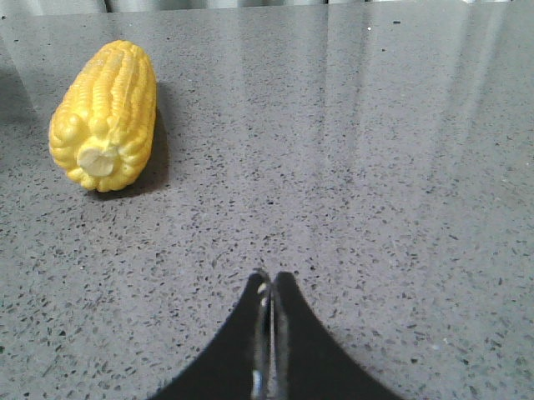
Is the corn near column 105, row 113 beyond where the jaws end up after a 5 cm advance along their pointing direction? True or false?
True

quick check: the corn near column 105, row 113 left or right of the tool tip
Left

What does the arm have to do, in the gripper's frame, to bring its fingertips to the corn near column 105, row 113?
Left by 7.9 cm, up by 3.6 cm, forward by 10.4 cm

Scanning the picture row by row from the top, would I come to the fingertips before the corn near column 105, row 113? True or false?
False

